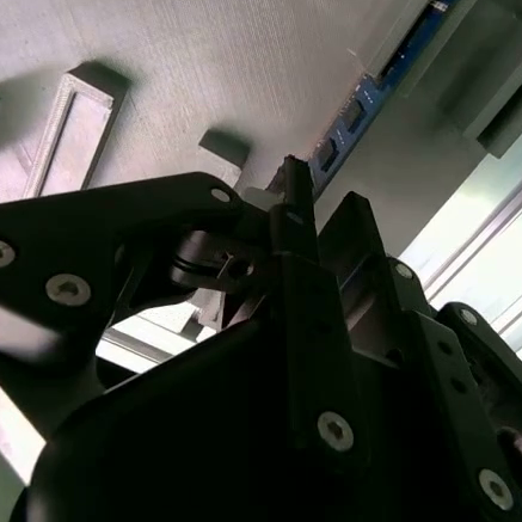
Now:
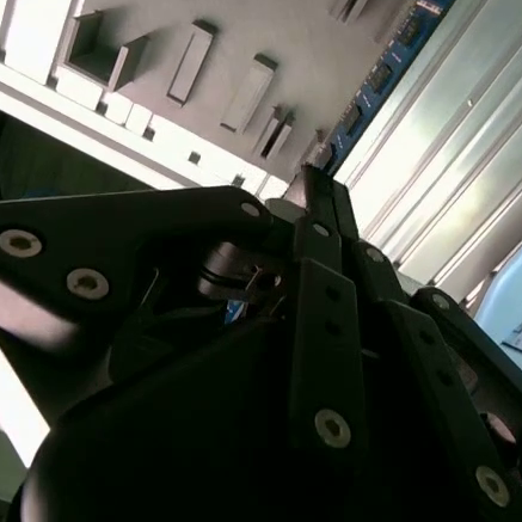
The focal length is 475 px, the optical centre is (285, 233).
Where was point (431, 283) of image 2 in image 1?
hidden
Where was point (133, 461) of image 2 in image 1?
on the gripper
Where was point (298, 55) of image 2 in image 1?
[289, 132]
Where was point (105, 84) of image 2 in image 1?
out of view
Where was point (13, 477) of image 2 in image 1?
out of view
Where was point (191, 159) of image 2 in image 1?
hidden
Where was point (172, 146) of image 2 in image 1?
hidden
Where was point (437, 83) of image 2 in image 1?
out of view
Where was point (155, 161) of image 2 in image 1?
hidden
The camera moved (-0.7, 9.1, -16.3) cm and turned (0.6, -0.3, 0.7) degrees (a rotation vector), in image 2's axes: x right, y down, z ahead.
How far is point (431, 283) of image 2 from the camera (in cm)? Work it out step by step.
Same point in image 1: hidden, so can't triangulate
Estimated depth ≈ 43.2 cm
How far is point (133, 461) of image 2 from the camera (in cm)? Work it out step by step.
Same point in image 1: it moves with the camera, so can't triangulate
Estimated depth ≈ 5.7 cm
